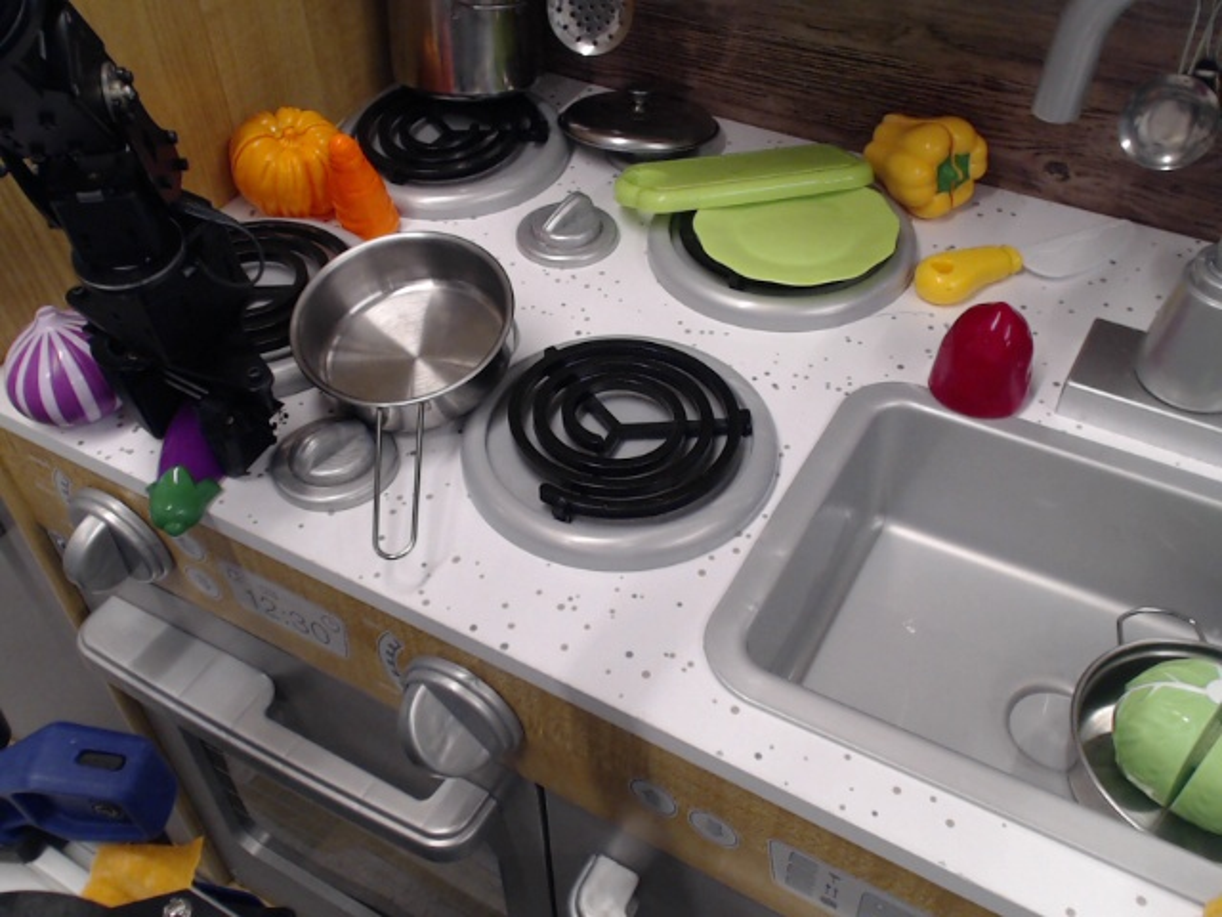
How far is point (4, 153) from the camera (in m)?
0.373
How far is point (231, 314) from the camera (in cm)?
46.5
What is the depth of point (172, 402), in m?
0.510
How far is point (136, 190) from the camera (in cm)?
39.5
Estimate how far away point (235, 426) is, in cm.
46.4
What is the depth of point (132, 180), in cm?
39.3
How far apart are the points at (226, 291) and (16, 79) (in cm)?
15.0
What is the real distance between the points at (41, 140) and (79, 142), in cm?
1.1
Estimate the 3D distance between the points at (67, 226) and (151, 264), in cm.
3.0
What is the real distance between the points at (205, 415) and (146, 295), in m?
0.057
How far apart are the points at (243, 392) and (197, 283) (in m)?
0.046
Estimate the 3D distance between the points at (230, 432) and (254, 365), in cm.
3.3
